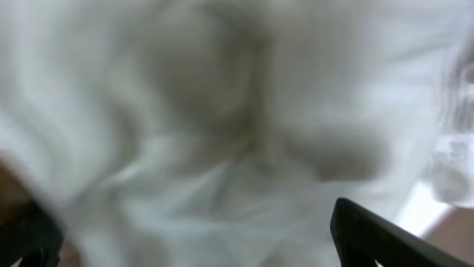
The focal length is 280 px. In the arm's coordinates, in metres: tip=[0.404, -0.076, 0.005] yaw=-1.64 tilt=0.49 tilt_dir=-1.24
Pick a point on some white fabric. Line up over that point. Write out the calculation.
White fabric: at (201, 93)
Where the gripper would land: (172, 182)
Error right in the picture: about 0.013 m
Error up in the picture: about 0.035 m
Picture right, in the arm's axes = (cos(yaw), sin(yaw)) = (cos(-1.64), sin(-1.64)) = (-0.069, -0.998)
Picture up, in the arm's axes = (-sin(yaw), cos(yaw)) = (0.998, -0.069)
Move = error right * picture right + error up * picture up = 0.013 * (-0.069, -0.998) + 0.035 * (0.998, -0.069) = (0.034, -0.015) m
Goal = tip + move = (0.404, -0.076) + (0.034, -0.015) = (0.438, -0.091) m
Distance to move = sqrt(0.034^2 + (-0.015)^2) = 0.037 m
Already lined up (within 0.02 m)? 0.037 >= 0.02, so no
